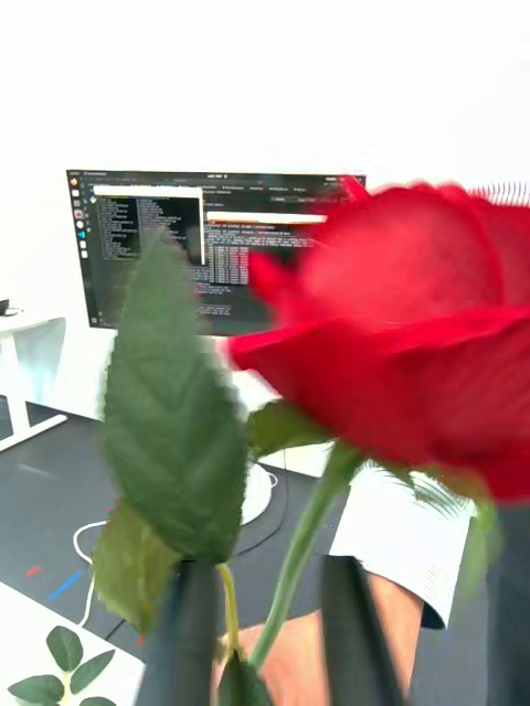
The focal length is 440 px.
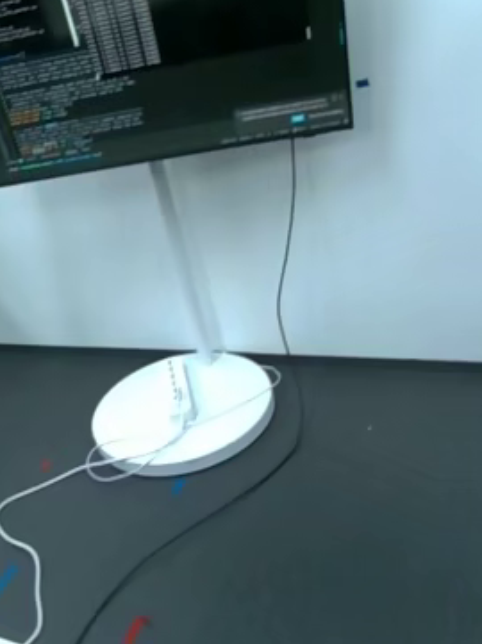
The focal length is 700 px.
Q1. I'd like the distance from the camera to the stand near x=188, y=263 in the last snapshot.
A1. around 204 centimeters

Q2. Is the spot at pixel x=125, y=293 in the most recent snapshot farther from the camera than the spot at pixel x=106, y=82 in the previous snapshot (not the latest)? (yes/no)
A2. yes

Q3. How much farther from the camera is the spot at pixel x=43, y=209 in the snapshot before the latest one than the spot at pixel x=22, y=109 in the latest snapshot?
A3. 67 centimeters

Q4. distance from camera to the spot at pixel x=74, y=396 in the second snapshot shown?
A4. around 226 centimeters

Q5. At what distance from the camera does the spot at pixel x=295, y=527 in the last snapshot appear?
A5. around 162 centimeters

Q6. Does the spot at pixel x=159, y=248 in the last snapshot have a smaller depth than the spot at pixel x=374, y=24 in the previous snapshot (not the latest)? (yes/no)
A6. no

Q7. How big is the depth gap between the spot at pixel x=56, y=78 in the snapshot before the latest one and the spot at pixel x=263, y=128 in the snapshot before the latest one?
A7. around 27 centimeters

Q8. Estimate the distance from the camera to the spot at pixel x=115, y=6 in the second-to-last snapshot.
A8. around 173 centimeters

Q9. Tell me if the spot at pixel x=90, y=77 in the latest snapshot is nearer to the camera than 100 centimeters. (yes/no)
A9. no

